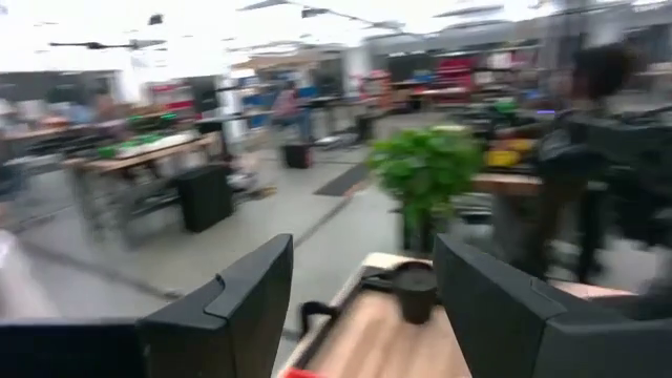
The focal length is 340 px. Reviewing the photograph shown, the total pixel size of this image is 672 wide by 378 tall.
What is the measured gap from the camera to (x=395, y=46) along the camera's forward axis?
520.6 centimetres

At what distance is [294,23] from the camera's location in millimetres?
5125

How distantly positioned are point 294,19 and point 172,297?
14.224 feet

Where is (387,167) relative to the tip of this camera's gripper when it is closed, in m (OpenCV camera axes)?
(0.079, -0.063, 0.500)

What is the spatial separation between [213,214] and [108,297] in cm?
128.3

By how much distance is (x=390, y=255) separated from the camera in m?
1.01

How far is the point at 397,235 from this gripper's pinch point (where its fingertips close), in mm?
2963

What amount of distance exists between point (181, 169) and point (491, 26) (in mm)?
4686

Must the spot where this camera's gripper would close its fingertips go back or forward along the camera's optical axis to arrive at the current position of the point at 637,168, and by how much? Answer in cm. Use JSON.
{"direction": "forward", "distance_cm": 34.1}

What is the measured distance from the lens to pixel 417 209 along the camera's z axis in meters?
0.62

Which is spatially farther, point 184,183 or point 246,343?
point 184,183

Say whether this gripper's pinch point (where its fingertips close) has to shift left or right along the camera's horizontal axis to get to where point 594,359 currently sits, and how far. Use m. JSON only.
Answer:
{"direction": "right", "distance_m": 0.027}

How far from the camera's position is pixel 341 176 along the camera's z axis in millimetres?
4878

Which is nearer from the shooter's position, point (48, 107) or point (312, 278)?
point (312, 278)

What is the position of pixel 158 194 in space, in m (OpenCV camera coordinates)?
(-1.839, 0.031, 3.452)

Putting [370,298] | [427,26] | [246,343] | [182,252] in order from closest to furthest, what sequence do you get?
[246,343]
[370,298]
[182,252]
[427,26]

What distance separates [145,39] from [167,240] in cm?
291.6

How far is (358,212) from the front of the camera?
11.793ft

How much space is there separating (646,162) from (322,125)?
5.41 metres

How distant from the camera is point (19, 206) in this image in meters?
4.35

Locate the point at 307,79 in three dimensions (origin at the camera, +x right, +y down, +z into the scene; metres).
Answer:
(-0.491, -1.788, 5.395)

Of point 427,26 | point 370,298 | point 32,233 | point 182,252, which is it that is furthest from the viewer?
point 427,26

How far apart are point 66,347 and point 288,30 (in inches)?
225.05

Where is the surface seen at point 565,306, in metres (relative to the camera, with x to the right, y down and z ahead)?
(0.042, 0.021, 0.062)

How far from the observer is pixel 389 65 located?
5.30 metres

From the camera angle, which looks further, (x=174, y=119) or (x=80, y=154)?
(x=174, y=119)

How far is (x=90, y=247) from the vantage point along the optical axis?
329.1 cm
